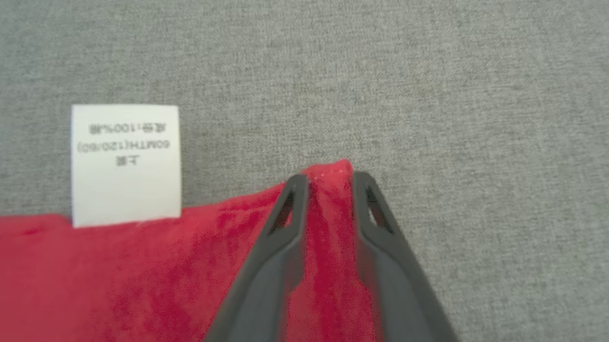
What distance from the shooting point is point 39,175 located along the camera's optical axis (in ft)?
0.409

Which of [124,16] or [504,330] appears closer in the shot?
[504,330]

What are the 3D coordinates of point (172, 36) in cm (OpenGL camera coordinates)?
(-5.4, 5.5, -14.4)

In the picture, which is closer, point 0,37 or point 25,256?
point 25,256

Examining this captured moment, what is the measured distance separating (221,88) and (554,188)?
0.126 m

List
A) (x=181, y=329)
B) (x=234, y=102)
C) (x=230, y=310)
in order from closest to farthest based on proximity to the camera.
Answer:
(x=230, y=310) → (x=181, y=329) → (x=234, y=102)

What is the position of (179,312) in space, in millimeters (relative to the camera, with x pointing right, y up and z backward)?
(-36, -41, -105)

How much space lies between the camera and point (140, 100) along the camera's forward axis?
0.134 m

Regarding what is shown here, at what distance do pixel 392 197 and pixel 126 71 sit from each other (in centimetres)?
11.2

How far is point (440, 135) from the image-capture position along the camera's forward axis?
12.7 centimetres

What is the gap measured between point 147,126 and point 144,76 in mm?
54

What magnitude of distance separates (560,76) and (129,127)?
0.156 m

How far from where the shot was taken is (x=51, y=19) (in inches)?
5.94

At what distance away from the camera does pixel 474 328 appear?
107 mm

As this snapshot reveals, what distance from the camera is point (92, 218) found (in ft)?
0.299

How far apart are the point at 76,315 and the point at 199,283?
0.037m

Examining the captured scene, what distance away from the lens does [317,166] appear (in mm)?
122

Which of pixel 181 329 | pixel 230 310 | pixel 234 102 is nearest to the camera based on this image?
pixel 230 310

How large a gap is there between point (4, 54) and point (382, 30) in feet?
0.518

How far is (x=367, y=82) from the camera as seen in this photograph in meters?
0.135

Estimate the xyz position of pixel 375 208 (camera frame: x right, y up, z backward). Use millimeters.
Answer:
(18, -10, -90)

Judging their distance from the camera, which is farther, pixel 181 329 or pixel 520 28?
pixel 520 28

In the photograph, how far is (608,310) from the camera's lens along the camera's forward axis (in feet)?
0.356
